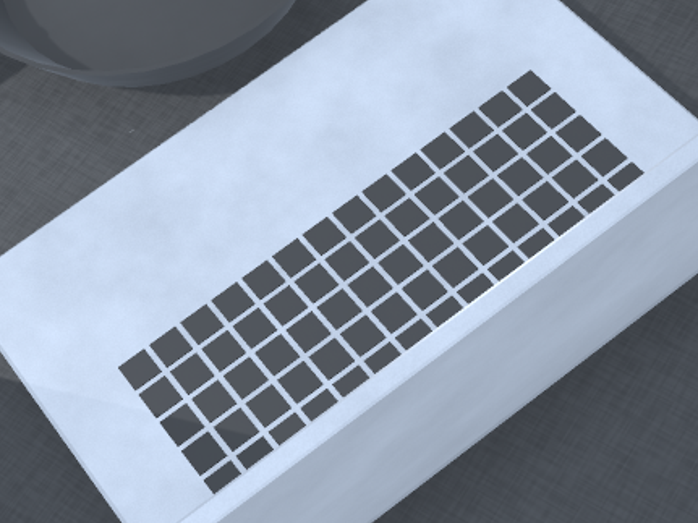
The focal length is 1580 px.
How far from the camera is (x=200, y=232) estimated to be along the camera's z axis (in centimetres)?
80.9

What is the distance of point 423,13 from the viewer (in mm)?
857

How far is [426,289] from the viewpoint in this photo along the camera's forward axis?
77.5 centimetres

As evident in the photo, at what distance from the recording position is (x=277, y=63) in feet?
2.802

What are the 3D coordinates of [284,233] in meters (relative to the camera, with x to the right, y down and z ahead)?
(-0.033, -0.014, 0.802)

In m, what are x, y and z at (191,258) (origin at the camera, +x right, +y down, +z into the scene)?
(-0.080, -0.002, 0.802)

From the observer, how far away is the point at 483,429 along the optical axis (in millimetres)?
732

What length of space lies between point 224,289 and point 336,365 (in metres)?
0.073

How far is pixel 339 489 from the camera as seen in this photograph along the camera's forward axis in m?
0.611

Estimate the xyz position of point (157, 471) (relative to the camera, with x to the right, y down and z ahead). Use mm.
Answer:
(-90, 100, 747)

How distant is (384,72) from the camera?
842mm

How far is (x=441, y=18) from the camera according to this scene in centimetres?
85.4

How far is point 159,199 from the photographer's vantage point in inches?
32.34
